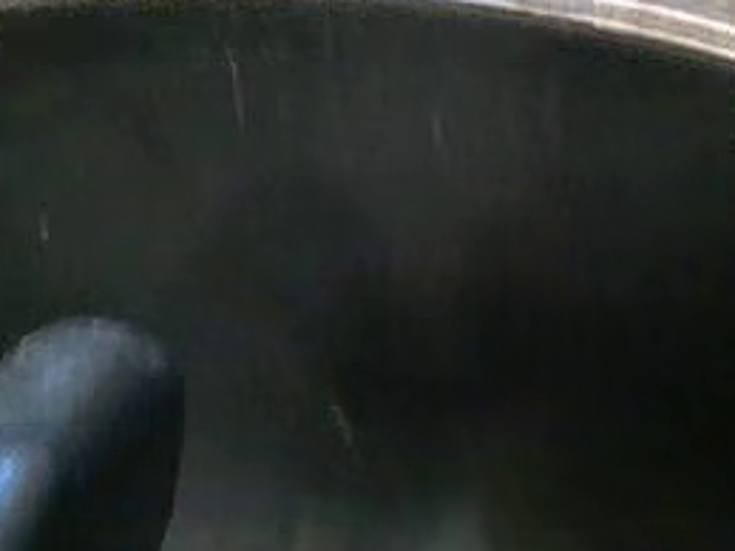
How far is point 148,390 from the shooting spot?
0.090 meters

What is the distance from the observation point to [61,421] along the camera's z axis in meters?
0.077

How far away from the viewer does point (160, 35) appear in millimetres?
131

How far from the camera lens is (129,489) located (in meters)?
0.087

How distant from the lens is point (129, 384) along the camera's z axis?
3.42 inches
